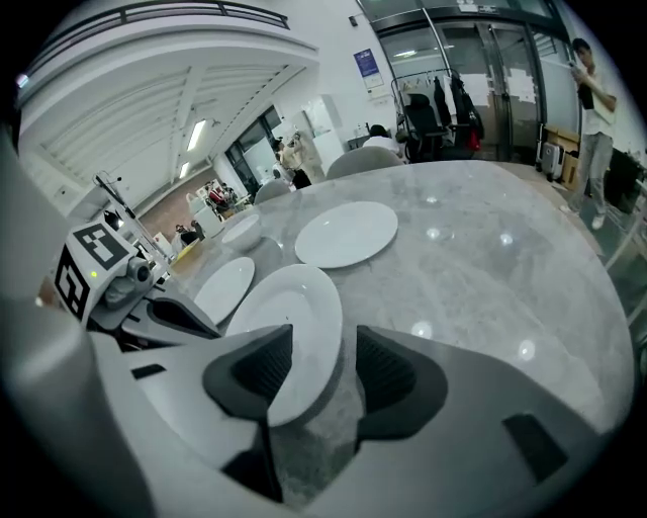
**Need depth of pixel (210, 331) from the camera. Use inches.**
about 5.3 in

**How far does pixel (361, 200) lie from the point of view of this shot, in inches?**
about 11.4 in

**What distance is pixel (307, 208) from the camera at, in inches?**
about 14.5 in

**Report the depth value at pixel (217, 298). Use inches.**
about 8.8 in

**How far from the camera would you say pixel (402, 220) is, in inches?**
about 7.8 in

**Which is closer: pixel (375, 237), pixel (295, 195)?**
pixel (375, 237)

